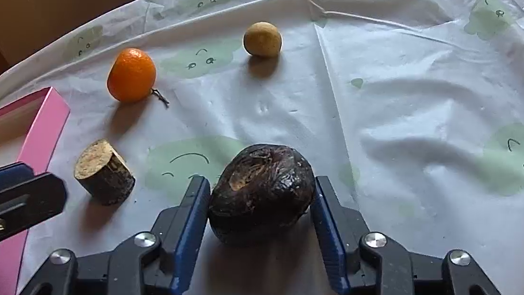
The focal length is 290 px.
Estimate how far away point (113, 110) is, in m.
0.212
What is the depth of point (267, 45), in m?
0.191
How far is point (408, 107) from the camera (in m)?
0.142
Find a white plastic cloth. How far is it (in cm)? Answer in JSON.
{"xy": [462, 91], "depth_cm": 13.7}
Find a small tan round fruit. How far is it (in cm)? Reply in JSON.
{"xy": [261, 37], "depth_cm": 18.9}
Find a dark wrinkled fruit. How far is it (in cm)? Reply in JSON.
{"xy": [266, 186], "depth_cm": 9.8}
